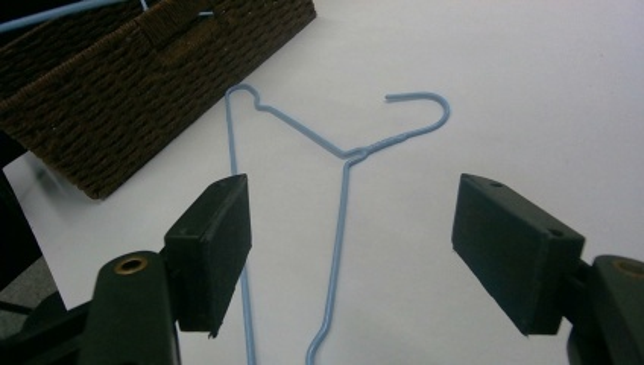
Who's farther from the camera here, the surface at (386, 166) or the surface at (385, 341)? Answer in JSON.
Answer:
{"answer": "surface at (386, 166)"}
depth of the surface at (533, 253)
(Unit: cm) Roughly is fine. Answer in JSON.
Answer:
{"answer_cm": 7}
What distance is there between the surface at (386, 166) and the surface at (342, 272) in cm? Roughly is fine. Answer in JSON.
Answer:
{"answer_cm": 9}
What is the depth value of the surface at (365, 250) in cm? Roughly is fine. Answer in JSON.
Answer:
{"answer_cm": 22}
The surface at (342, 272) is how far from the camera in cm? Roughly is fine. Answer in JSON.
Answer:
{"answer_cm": 21}
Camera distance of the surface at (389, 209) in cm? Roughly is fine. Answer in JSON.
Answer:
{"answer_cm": 23}
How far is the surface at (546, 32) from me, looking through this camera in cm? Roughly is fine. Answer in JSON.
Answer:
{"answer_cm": 30}
